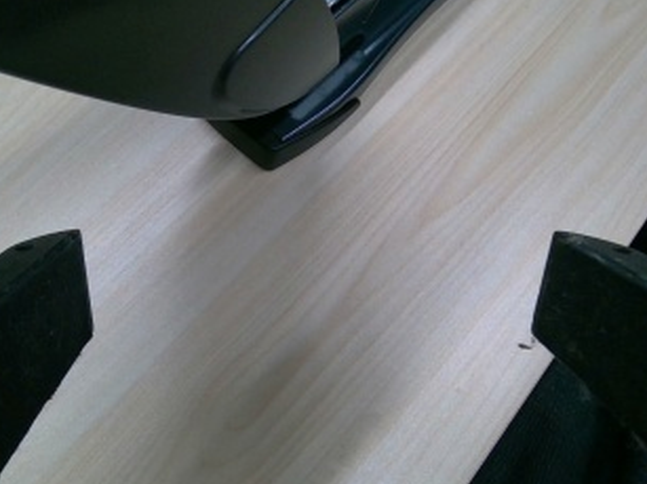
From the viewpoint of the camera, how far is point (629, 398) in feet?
0.25

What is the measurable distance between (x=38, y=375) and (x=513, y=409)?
0.506ft

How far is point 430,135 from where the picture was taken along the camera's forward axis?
199 millimetres

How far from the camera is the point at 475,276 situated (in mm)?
182

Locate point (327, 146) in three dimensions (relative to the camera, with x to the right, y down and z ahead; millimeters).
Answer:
(1, -40, 191)

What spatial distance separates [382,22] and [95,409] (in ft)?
0.61

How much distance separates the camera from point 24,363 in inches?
2.66

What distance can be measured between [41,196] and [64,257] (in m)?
0.11

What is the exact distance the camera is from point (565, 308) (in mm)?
90

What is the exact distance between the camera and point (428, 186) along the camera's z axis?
191 millimetres

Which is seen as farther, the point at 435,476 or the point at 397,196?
the point at 397,196

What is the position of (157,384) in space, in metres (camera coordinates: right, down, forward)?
(-0.057, 0.049, 0.152)

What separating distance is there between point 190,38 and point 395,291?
11.7 centimetres

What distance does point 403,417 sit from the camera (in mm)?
161

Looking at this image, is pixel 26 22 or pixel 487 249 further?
pixel 487 249

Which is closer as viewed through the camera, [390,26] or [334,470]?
[334,470]

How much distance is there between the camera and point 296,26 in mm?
117

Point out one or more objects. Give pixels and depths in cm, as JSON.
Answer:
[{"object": "stapler", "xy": [150, 47], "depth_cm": 8.4}]
